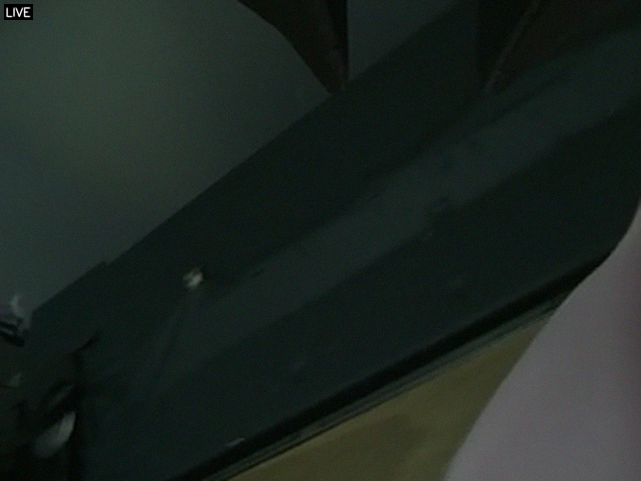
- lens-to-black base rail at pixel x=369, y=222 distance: 28 centimeters
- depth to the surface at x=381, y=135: 30 centimeters
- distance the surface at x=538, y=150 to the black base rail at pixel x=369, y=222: 7 centimeters
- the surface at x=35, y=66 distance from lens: 59 centimeters
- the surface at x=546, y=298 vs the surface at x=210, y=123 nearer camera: The surface at x=546, y=298
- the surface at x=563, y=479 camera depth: 19 centimeters
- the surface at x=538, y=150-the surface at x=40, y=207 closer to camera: The surface at x=538, y=150
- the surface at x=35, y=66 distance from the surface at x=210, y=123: 27 centimeters
